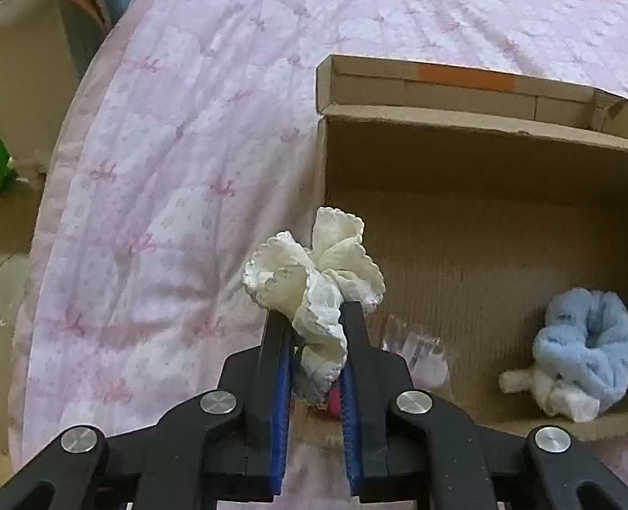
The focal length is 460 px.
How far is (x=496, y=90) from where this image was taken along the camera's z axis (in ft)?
1.326

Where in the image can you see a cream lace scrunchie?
[315, 276]

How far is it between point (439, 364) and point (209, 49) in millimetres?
412

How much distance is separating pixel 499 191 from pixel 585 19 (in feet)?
2.088

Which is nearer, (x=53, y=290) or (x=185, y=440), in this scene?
(x=185, y=440)

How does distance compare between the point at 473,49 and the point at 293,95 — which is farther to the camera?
the point at 473,49

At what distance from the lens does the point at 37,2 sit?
0.510 meters

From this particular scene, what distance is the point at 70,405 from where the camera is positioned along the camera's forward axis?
0.987 ft

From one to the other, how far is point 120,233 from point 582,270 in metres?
0.385

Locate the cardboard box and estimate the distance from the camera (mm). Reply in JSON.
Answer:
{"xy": [511, 165], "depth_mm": 289}

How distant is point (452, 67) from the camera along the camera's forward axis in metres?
0.400

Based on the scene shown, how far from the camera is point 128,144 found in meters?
0.372

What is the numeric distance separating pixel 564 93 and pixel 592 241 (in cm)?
16.7

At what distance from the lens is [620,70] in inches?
22.24

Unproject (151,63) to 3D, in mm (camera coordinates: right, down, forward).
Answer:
(-166, -190, 410)

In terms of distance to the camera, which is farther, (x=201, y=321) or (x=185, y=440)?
(x=201, y=321)

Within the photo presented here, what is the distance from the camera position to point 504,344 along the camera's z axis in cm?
31.9

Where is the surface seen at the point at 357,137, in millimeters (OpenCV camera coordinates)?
(27, -72, 272)

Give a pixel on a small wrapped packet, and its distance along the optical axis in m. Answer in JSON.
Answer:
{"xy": [415, 346], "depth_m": 0.311}

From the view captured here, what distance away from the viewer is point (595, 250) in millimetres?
335
